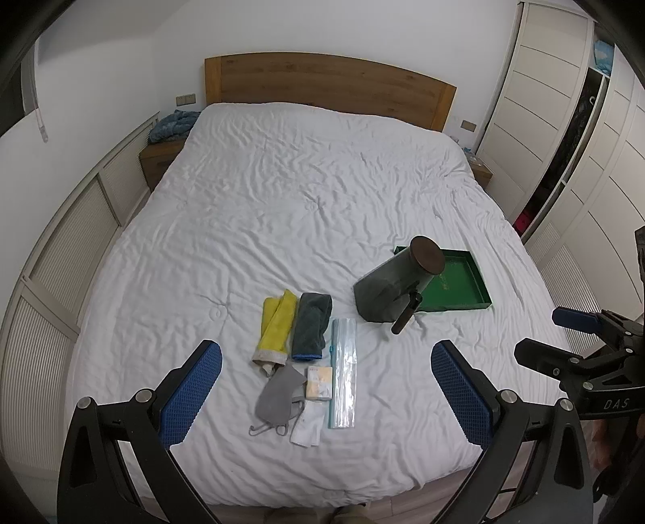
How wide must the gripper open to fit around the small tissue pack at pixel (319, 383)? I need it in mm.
54 millimeters

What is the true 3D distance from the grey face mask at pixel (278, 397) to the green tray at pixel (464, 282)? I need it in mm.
649 millimeters

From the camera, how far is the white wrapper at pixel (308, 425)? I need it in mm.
430 millimeters

